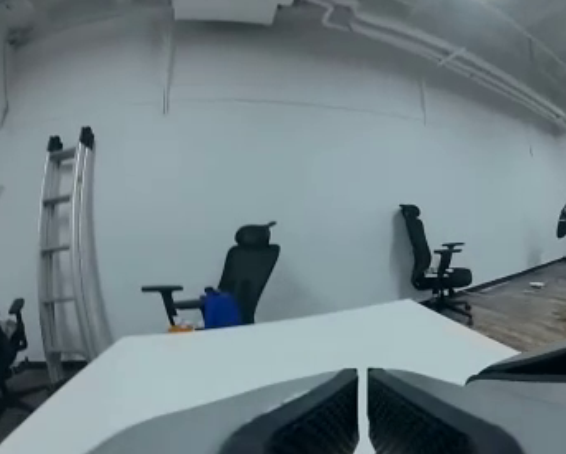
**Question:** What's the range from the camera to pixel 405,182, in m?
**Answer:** Roughly 2.485 meters from the viewpoint.

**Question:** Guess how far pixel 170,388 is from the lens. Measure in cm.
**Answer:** Depth: 39.6 centimeters.

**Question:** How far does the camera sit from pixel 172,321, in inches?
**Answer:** Pixel 172,321 sits about 62.7 inches away.

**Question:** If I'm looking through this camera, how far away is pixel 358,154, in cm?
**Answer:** I'd say 243.0 centimeters.

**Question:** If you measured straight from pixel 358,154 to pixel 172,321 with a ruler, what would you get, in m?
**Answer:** Looks like 2.174 meters.

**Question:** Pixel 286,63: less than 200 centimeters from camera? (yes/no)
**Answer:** no

